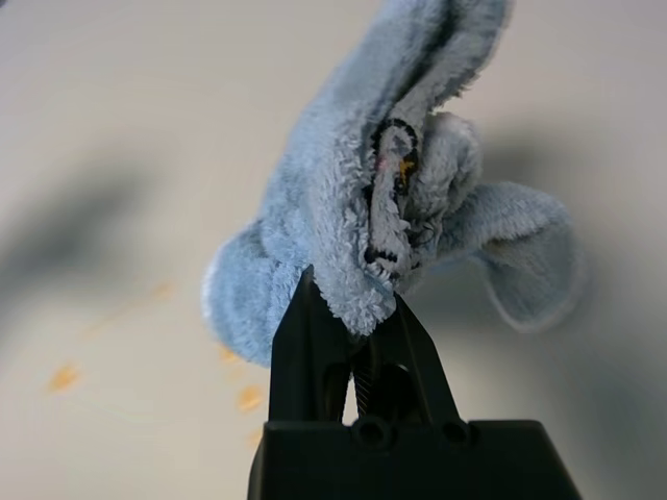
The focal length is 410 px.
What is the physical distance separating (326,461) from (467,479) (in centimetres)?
2.1

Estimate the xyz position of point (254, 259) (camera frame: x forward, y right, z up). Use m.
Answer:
(0.129, -0.023, -0.003)

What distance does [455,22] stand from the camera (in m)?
0.103

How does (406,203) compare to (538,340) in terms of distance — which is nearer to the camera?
(406,203)

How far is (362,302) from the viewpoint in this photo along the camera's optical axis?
0.322 ft

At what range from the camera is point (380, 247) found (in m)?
0.099

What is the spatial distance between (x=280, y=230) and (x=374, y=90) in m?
0.047

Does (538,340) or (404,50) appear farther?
(538,340)

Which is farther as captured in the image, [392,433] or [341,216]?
[341,216]

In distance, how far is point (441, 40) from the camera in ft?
0.342

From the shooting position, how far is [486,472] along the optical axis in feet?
0.197

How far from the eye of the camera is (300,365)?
0.279ft

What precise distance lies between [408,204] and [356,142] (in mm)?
22

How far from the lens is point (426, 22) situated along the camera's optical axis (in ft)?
0.328

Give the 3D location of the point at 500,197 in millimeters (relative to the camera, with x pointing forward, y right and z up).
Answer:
(139, 59, 18)

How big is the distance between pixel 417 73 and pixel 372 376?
0.076m

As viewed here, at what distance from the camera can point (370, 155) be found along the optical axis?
0.100m

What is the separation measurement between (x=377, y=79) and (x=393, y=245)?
0.042 meters

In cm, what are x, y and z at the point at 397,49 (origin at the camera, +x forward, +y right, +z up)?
(10.1, 1.7, 5.0)

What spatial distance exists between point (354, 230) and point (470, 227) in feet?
0.196

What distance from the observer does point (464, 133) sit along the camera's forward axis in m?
0.108

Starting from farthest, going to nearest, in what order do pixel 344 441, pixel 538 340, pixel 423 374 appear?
pixel 538 340 > pixel 423 374 > pixel 344 441

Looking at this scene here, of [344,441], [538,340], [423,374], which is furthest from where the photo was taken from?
[538,340]
